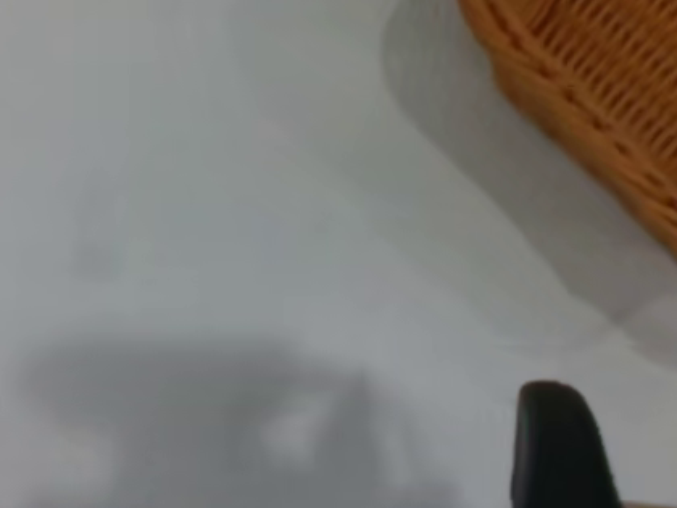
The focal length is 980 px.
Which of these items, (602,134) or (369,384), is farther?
(369,384)

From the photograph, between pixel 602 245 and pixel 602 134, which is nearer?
pixel 602 134

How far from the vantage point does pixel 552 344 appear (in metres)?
0.404

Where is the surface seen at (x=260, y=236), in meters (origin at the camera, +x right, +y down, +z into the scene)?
(-0.031, -0.007, 0.398)

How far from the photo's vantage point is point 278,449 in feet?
1.271

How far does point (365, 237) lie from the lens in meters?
0.402

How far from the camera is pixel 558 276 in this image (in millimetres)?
409

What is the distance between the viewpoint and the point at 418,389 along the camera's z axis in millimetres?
396

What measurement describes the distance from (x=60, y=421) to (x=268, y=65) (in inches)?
6.41

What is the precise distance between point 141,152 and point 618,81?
20.4 cm

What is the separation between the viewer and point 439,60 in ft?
1.365

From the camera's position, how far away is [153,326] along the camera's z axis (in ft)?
1.275

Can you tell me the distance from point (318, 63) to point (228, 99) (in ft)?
0.133

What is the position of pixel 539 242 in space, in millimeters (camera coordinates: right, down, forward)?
(84, -5, 410)

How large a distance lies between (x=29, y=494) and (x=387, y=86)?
212 mm

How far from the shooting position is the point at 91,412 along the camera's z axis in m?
0.382

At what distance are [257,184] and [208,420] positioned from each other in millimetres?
95

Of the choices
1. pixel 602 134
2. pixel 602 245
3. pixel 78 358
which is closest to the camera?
pixel 602 134

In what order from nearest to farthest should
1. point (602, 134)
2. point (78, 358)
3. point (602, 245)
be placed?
point (602, 134)
point (78, 358)
point (602, 245)

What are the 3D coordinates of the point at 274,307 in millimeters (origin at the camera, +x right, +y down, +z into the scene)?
(-25, 21, 394)

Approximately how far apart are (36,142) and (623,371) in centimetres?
25.4

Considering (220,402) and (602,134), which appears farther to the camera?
(220,402)

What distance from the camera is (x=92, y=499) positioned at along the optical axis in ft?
1.241
